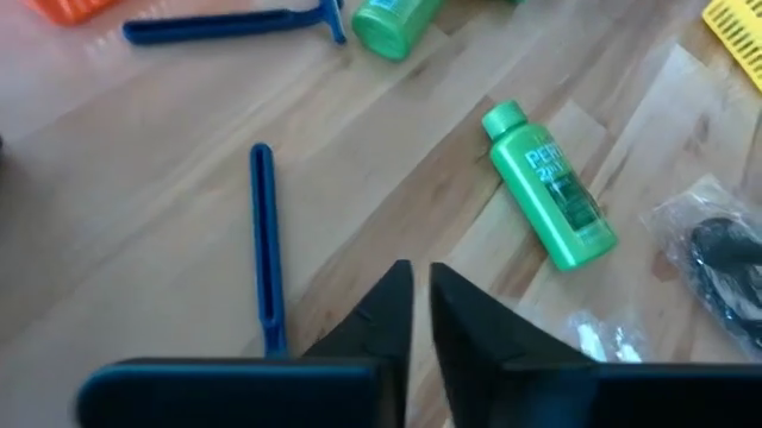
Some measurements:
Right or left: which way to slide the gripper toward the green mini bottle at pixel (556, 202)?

Looks like right.

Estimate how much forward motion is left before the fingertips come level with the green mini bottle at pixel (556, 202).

Still 10.0 centimetres.

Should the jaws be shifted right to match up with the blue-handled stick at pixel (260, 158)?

no

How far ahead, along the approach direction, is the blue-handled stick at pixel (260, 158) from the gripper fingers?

That'd be 9.1 centimetres.

